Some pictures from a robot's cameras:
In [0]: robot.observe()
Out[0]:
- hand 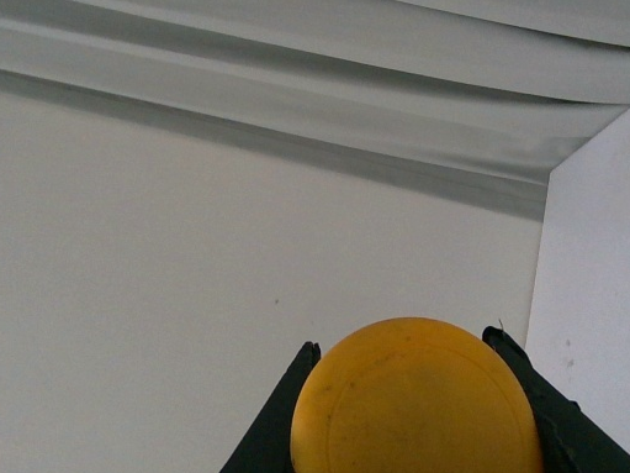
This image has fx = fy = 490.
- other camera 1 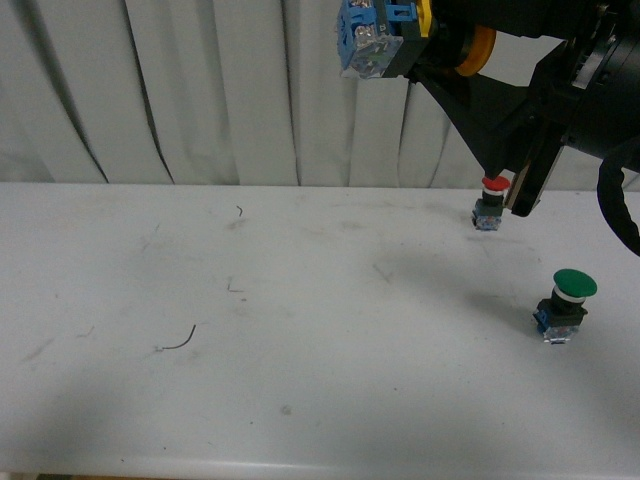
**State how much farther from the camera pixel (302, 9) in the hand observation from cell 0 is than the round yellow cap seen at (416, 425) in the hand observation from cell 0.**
around 45.3 cm

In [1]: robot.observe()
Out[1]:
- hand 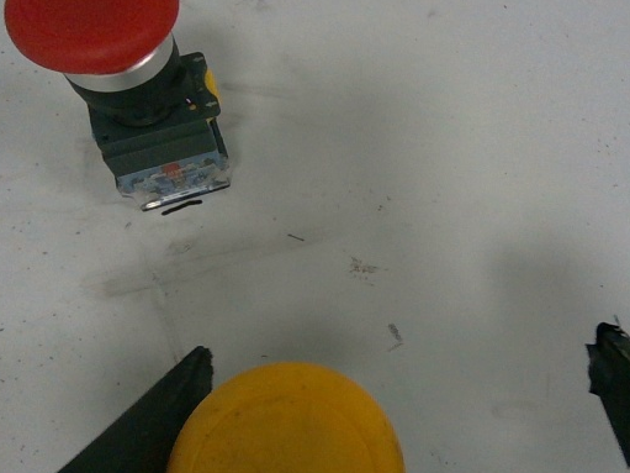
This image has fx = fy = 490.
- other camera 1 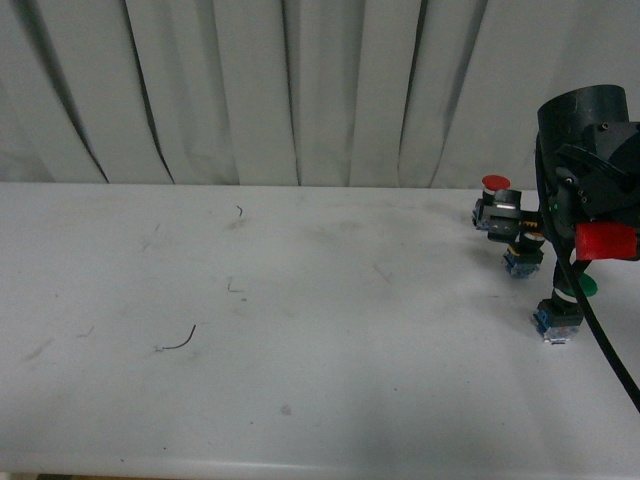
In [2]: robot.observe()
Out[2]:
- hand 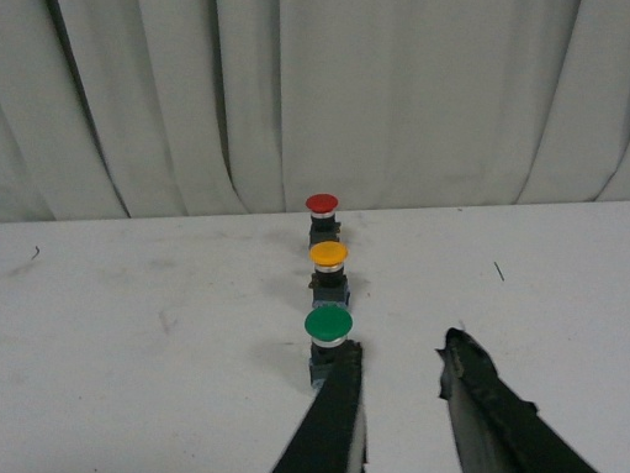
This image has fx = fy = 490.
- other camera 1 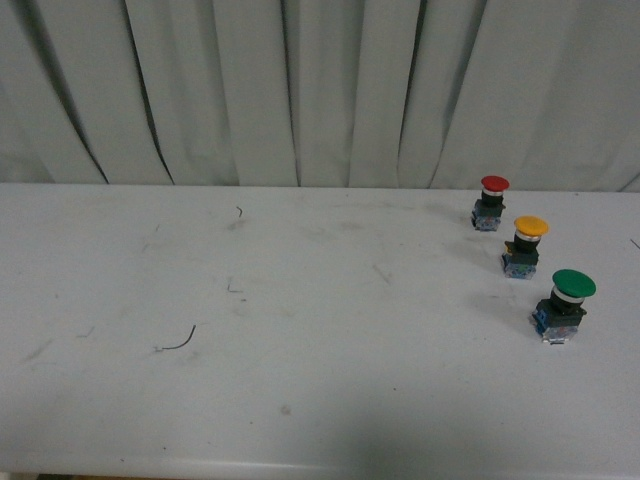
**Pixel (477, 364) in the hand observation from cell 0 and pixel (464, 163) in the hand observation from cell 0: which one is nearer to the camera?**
pixel (477, 364) in the hand observation from cell 0

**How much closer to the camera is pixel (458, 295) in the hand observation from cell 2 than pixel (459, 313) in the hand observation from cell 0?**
28.9 cm

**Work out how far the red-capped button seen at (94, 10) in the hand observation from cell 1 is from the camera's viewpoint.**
around 11.5 cm

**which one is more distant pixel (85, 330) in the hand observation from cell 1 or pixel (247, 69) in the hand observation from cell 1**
pixel (247, 69) in the hand observation from cell 1

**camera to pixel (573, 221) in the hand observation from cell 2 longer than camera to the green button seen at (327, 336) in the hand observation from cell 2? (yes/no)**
yes

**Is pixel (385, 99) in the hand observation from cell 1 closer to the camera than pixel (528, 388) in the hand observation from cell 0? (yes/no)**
no

